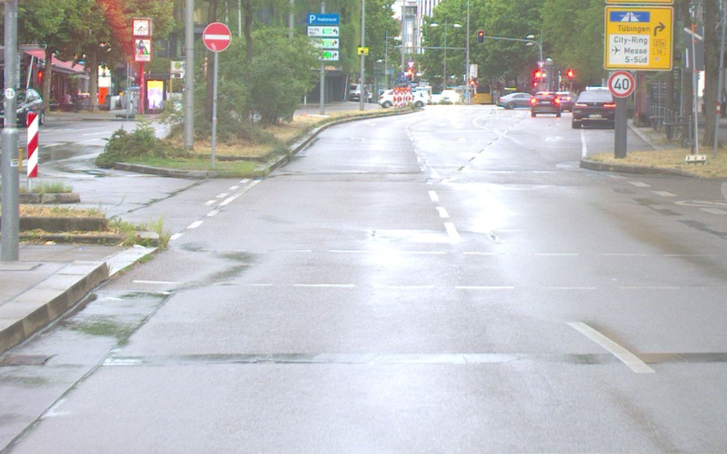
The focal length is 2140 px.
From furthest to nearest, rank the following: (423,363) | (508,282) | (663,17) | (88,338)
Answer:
(663,17) > (508,282) > (88,338) > (423,363)

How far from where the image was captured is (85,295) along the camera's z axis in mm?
16176

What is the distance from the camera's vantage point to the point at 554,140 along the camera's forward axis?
4766 centimetres

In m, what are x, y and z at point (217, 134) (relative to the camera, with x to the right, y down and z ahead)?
(-3.68, -2.32, 54.03)

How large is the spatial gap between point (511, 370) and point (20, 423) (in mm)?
3078

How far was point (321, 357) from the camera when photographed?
13070mm

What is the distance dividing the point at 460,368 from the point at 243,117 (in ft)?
140

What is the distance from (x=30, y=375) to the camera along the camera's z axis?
12.6 m

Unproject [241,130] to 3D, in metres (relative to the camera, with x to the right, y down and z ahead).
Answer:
(-3.10, -2.44, 54.22)

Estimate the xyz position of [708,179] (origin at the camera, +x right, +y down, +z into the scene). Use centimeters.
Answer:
(651, -88, 4023)

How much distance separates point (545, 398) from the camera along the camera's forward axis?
36.6ft

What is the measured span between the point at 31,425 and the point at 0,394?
3.82 feet

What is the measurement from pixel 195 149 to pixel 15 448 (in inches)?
1514

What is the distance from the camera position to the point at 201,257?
833 inches

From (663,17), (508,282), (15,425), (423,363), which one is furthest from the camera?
(663,17)

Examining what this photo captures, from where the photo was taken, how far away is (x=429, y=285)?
18318 mm

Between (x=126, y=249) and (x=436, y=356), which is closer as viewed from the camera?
(x=436, y=356)

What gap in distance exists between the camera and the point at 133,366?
42.5 feet

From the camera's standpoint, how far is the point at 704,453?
948cm

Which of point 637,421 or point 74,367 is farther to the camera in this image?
point 74,367

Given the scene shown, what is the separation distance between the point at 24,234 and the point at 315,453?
32.5 ft

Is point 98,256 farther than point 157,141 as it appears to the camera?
No

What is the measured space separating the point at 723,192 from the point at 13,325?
24179 millimetres
